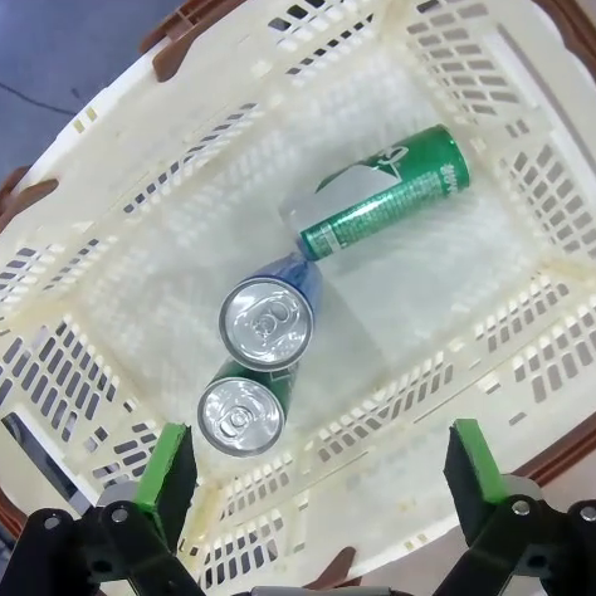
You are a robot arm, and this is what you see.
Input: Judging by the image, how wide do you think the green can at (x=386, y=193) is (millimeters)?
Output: roughly 47 millimeters
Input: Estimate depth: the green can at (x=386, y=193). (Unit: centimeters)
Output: The camera is 29.8 centimeters from the green can at (x=386, y=193).
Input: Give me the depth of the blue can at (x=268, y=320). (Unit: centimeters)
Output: 24.0 centimeters, roughly.
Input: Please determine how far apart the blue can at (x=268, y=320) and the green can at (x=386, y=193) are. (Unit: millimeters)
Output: About 128 millimeters apart.
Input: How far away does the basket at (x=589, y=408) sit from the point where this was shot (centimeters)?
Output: Roughly 17.6 centimeters from the viewpoint.
